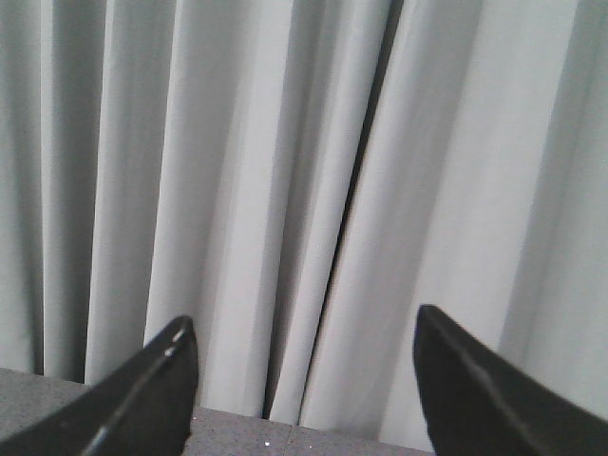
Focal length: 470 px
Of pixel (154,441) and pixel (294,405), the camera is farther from pixel (294,405).
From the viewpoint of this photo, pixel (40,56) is 62.3cm away.
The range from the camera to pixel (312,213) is 61.9cm.
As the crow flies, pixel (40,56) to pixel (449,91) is 53.7cm.
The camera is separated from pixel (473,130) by 60.5cm.
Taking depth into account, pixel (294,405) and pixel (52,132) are 50.1cm apart.
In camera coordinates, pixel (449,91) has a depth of 60.0cm.
